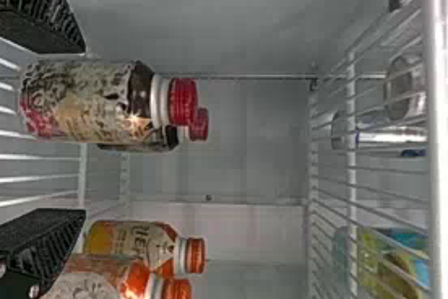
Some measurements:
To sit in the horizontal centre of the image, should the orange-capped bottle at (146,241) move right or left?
right
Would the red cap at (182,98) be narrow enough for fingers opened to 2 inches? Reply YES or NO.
YES
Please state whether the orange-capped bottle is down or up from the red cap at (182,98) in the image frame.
down
